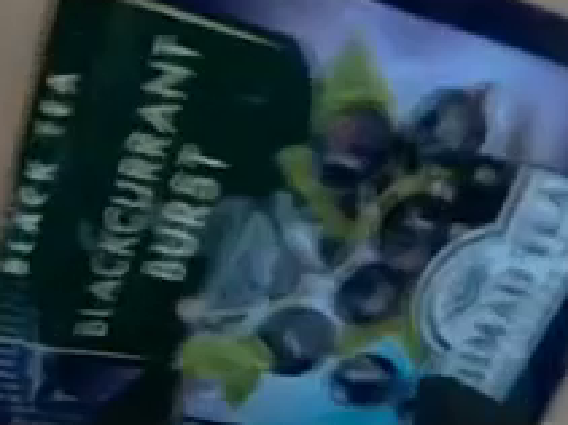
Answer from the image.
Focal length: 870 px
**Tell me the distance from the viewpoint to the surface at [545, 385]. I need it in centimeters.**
12.9 centimeters.

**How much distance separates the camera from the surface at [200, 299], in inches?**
4.2 inches.

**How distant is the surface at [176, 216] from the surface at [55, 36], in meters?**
0.025 meters.

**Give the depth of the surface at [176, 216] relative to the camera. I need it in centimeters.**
10.2 centimeters.

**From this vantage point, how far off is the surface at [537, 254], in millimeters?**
118 millimeters.

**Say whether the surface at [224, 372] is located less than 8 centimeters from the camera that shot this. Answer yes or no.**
No.

